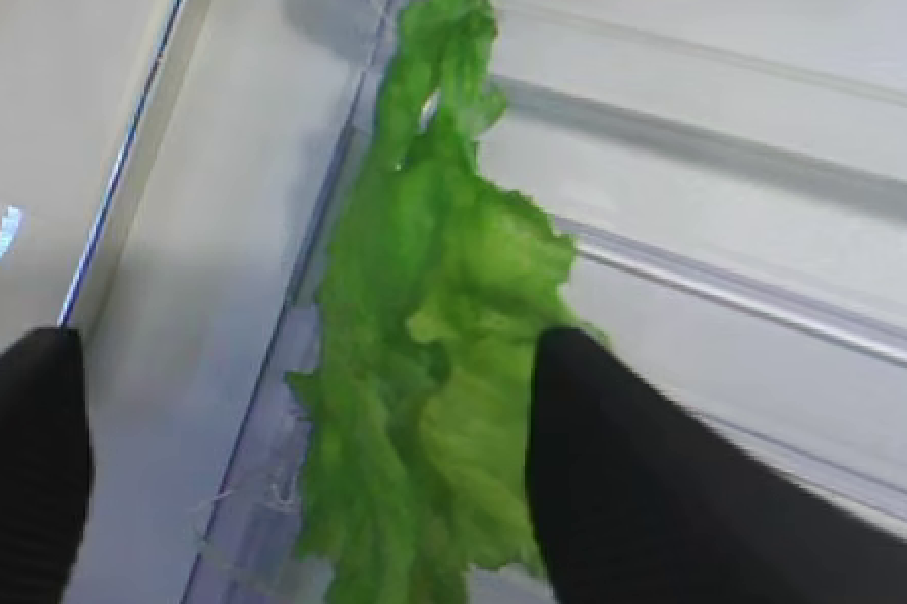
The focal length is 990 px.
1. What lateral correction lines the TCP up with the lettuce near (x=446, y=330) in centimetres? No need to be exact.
The side-to-side move that centers the gripper on the lettuce near (x=446, y=330) is 2 centimetres to the right.
